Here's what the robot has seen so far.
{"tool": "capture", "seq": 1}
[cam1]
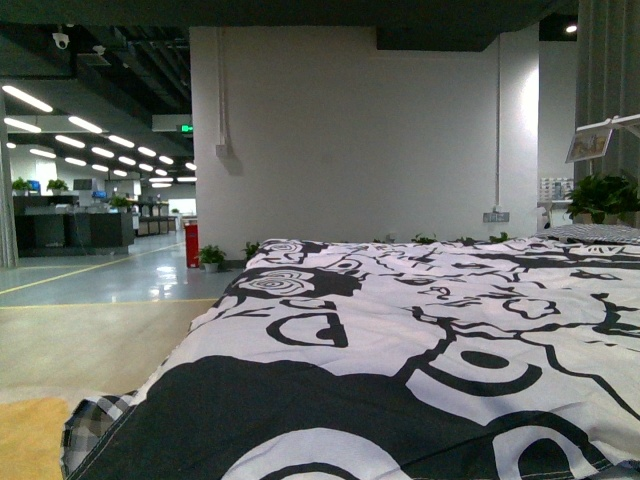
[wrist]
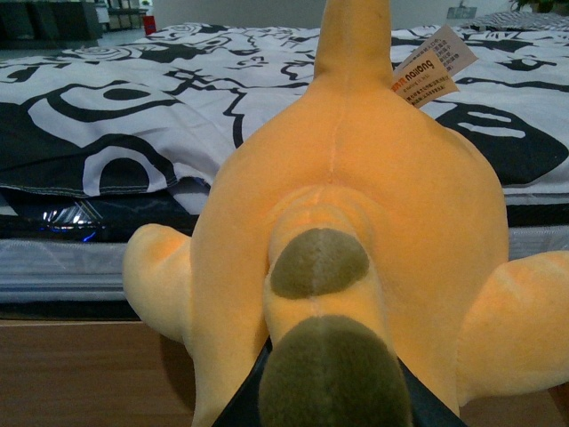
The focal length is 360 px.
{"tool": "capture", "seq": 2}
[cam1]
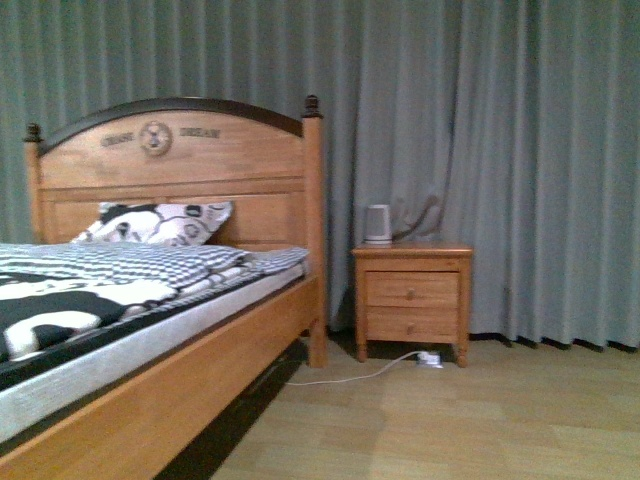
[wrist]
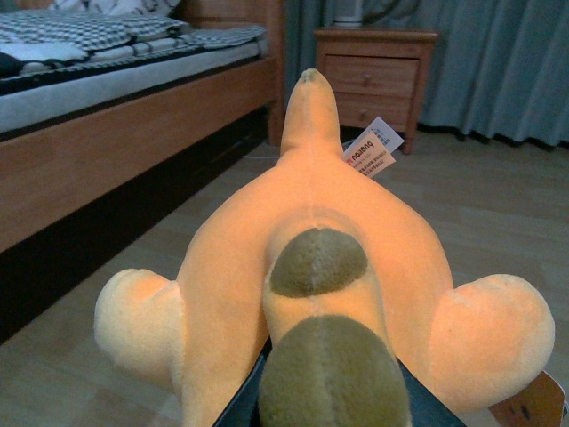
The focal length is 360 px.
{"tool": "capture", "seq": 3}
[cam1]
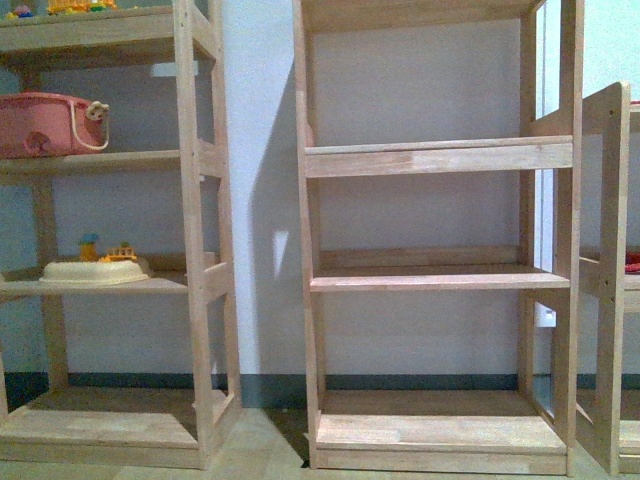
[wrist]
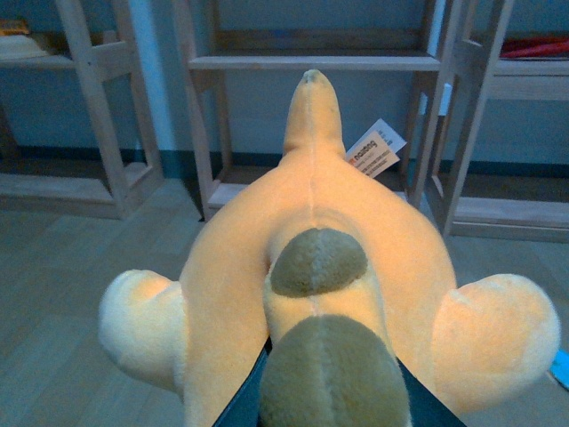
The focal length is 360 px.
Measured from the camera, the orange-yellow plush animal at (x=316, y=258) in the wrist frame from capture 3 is 7 centimeters away.
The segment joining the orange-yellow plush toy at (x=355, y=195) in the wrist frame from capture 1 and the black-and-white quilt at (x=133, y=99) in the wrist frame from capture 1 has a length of 21 centimeters.
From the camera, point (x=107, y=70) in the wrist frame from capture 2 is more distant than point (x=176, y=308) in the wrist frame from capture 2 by 68 centimeters.
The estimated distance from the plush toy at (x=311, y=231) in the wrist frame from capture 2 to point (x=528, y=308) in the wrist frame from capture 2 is 10 centimeters.
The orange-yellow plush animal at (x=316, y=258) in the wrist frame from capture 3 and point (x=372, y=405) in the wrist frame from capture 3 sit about 3 centimeters from each other.
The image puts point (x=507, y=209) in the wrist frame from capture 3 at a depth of 111 centimeters.
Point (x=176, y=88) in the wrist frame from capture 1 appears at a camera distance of 37 centimeters.
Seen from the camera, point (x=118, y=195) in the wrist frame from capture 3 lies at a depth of 115 centimeters.
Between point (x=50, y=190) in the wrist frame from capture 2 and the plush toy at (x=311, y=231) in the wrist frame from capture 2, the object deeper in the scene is point (x=50, y=190) in the wrist frame from capture 2.
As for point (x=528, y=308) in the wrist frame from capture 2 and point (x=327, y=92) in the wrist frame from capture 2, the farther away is point (x=327, y=92) in the wrist frame from capture 2.
